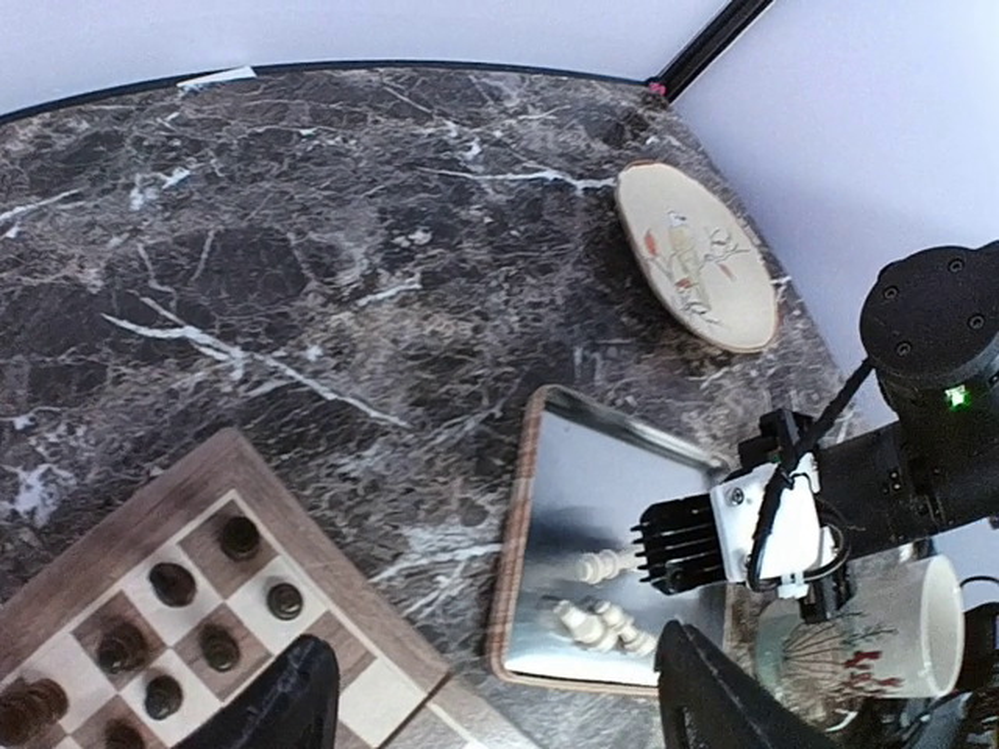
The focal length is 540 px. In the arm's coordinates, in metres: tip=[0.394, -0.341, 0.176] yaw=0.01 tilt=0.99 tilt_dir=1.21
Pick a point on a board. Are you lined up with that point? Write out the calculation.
Board: pixel (95, 589)
Spot straight below the gripper: (343, 640)
Error right in the image ~ -0.104 m
Error up in the image ~ 0.006 m
Image right, in the arm's axes = (cos(yaw), sin(yaw)) = (cos(0.01), sin(0.01)) = (1.000, 0.010)
Image up, in the arm's axes = (-sin(yaw), cos(yaw)) = (-0.010, 1.000)
Move = error right * image right + error up * image up = -0.104 * (1.000, 0.010) + 0.006 * (-0.010, 1.000) = (-0.104, 0.005) m
New position = tip + move = (0.394, -0.341) + (-0.104, 0.005) = (0.290, -0.336) m
Distance to move = sqrt((-0.104)**2 + 0.005**2) = 0.104 m
Lined up (within 0.02 m)? 0.104 >= 0.02, so no
